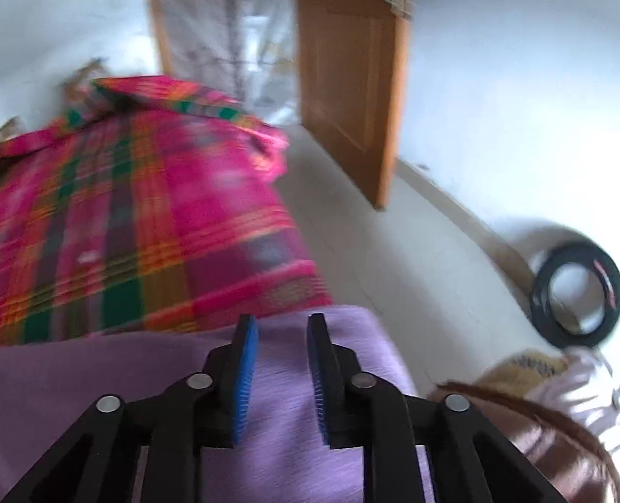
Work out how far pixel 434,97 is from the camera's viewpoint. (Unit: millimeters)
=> 1100 mm
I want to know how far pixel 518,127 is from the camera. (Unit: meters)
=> 0.823 m
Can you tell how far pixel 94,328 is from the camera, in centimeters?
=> 15.3 cm
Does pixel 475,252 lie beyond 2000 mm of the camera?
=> no
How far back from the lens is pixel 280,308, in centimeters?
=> 17.1 cm
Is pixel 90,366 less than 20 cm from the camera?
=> yes
